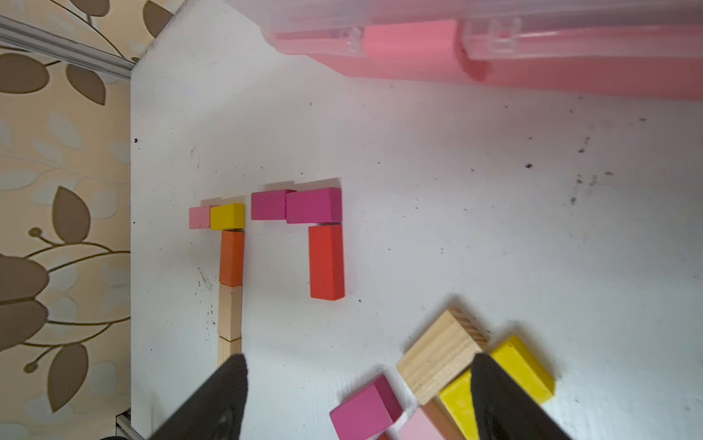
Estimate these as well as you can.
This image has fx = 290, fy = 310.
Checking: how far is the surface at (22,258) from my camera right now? Approximately 566 millimeters.
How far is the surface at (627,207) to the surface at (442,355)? Best guess: 127 millimeters.
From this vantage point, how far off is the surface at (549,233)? I'd estimate 165 millimeters.
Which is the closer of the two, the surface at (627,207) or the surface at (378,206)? The surface at (627,207) is nearer the lens.
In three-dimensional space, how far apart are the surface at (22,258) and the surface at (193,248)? About 433 millimeters.
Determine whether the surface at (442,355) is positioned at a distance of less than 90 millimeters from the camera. No.
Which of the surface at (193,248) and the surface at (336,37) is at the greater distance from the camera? The surface at (193,248), I'd say.
